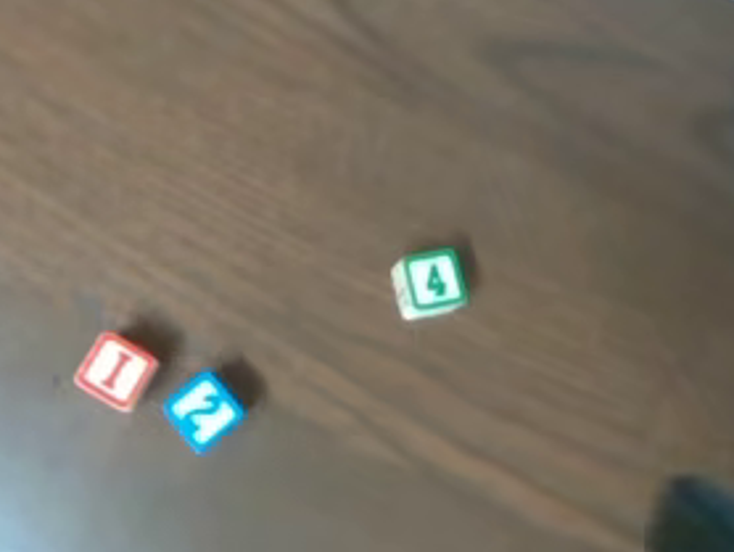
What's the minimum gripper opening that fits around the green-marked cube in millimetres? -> Roughly 35 mm
